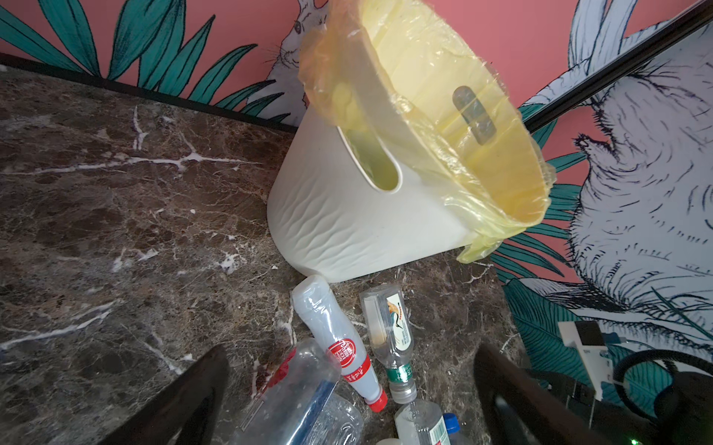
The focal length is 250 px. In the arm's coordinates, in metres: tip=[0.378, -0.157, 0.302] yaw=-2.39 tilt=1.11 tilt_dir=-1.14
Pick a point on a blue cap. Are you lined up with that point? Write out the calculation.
Blue cap: at (454, 425)
Where the gripper would land, going straight down: (223, 372)
Gap right in the image: about 0.357 m
Gap up in the image: about -0.069 m
Image right, in the arm's axes = (cos(yaw), sin(yaw)) = (cos(-2.39), sin(-2.39)) = (-0.731, -0.683)
Image up, in the arm's axes = (-sin(yaw), cos(yaw)) = (0.683, -0.731)
Move = gap right * image right + gap up * image up = 0.357 * (-0.731, -0.683) + (-0.069) * (0.683, -0.731) = (-0.308, -0.193) m
Target = tip + move = (0.378, -0.157) + (-0.308, -0.193) = (0.070, -0.350) m
Length of the move = sqrt((-0.308)^2 + (-0.193)^2) = 0.363 m
Lined up (within 0.02 m)? 0.363 >= 0.02, so no
